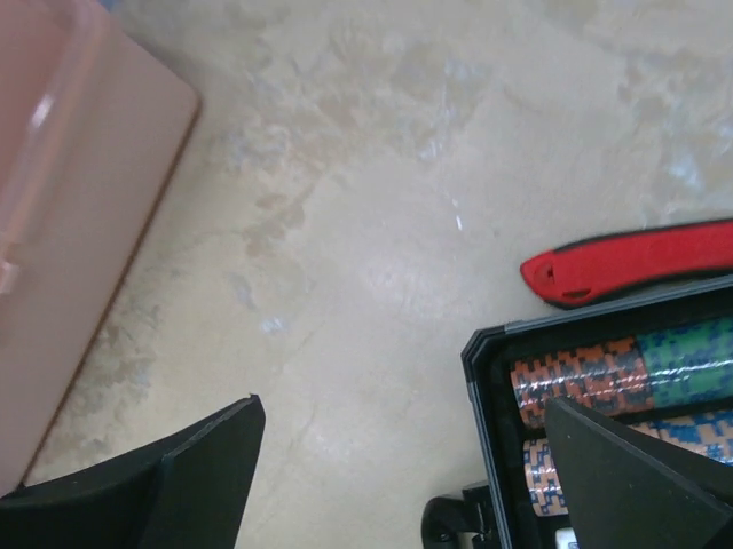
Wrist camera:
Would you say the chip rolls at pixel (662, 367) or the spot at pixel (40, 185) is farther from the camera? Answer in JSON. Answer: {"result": "spot at pixel (40, 185)"}
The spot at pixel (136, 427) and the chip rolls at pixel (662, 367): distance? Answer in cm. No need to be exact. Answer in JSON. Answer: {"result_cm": 40}
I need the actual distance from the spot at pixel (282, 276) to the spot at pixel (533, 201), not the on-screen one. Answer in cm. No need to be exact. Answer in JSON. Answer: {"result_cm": 19}
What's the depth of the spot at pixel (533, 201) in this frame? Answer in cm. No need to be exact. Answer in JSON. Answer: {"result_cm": 31}
